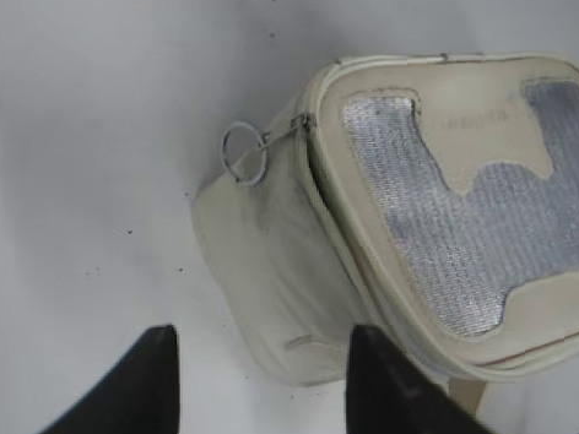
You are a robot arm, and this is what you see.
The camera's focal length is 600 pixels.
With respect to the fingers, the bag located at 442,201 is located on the right.
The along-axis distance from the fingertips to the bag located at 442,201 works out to 0.148 m.
